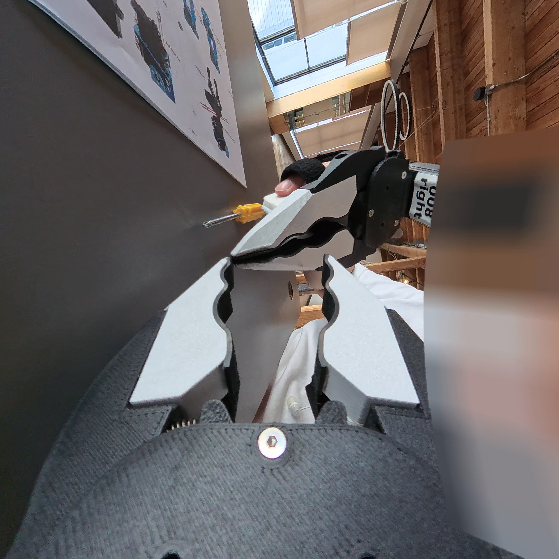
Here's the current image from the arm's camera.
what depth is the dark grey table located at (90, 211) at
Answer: 0.3 feet.
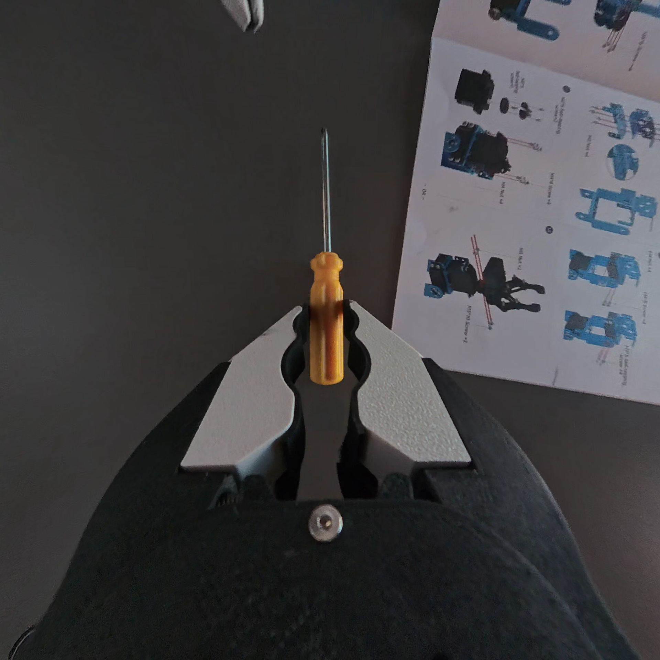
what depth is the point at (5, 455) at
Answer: 0.4 feet.
